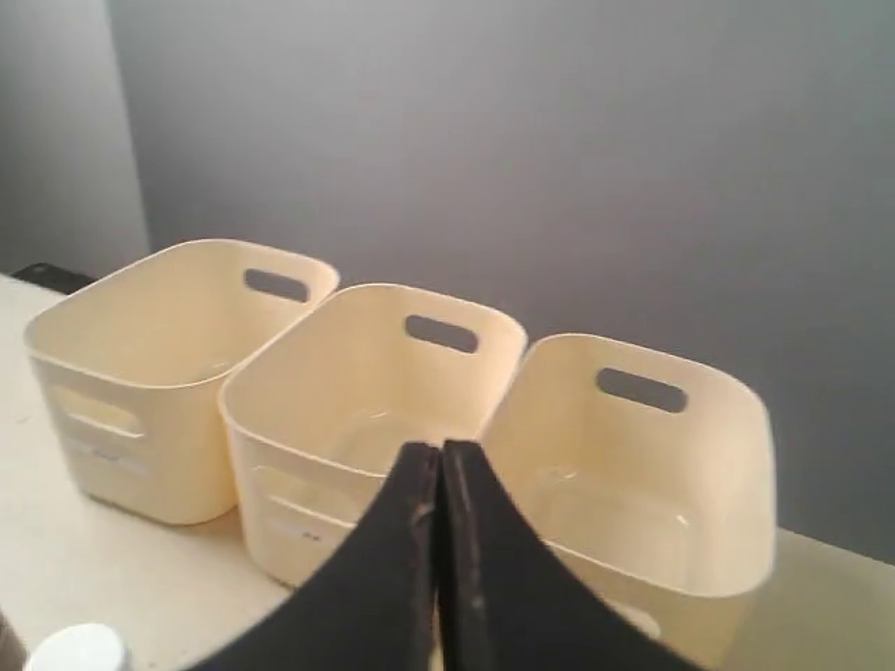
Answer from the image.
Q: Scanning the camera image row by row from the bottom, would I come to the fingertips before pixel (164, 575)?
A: Nope
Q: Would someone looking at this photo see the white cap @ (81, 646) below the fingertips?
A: Yep
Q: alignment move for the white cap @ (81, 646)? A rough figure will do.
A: Left: 23 centimeters and down: 29 centimeters
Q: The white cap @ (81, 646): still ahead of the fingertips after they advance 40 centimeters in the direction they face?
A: Nope
